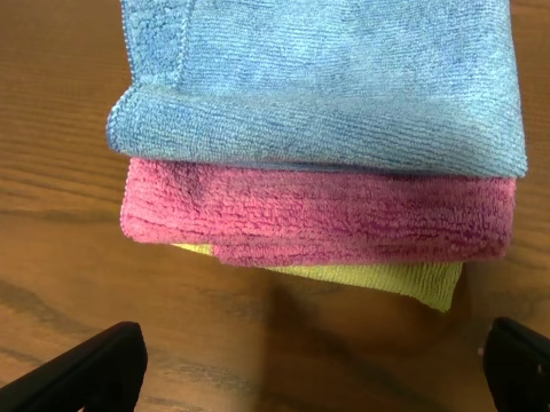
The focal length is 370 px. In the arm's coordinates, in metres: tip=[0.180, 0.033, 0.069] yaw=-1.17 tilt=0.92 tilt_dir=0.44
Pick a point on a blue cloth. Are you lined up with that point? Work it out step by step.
Blue cloth: pixel (367, 85)
Going straight down, the gripper lands at: (313, 362)
Offset right in the image: about 0.022 m
Offset up in the image: about 0.091 m
Image right, in the arm's axes = (cos(yaw), sin(yaw)) = (cos(-1.17), sin(-1.17)) = (0.390, -0.921)
Image up, in the arm's axes = (-sin(yaw), cos(yaw)) = (0.921, 0.390)
Move = offset right * image right + offset up * image up = 0.022 * (0.390, -0.921) + 0.091 * (0.921, 0.390) = (0.092, 0.015) m
New position = tip + move = (0.180, 0.033) + (0.092, 0.015) = (0.272, 0.048) m
Length of the move = sqrt(0.092^2 + 0.015^2) = 0.093 m
Lined up (within 0.02 m)? 0.093 >= 0.02, so no
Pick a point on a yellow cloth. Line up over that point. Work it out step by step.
Yellow cloth: pixel (423, 280)
Going straight down, the gripper lands at: (313, 362)
Offset right in the image: about 0.048 m
Offset up in the image: about 0.032 m
Image right, in the arm's axes = (cos(yaw), sin(yaw)) = (cos(-1.17), sin(-1.17)) = (0.390, -0.921)
Image up, in the arm's axes = (-sin(yaw), cos(yaw)) = (0.921, 0.390)
Move = offset right * image right + offset up * image up = 0.048 * (0.390, -0.921) + 0.032 * (0.921, 0.390) = (0.048, -0.032) m
New position = tip + move = (0.180, 0.033) + (0.048, -0.032) = (0.228, 0.001) m
Length of the move = sqrt(0.048^2 + (-0.032)^2) = 0.058 m
Lined up before the move (within 0.02 m)? 0.058 >= 0.02, so no
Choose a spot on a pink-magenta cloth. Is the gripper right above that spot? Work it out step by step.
Pink-magenta cloth: pixel (277, 218)
Going straight down, the gripper lands at: (313, 362)
Offset right in the image: about -0.012 m
Offset up in the image: about 0.048 m
Image right, in the arm's axes = (cos(yaw), sin(yaw)) = (cos(-1.17), sin(-1.17)) = (0.390, -0.921)
Image up, in the arm's axes = (-sin(yaw), cos(yaw)) = (0.921, 0.390)
Move = offset right * image right + offset up * image up = -0.012 * (0.390, -0.921) + 0.048 * (0.921, 0.390) = (0.040, 0.030) m
New position = tip + move = (0.180, 0.033) + (0.040, 0.030) = (0.220, 0.063) m
Length of the move = sqrt(0.040^2 + 0.030^2) = 0.050 m
Lined up (within 0.02 m)? 0.050 >= 0.02, so no
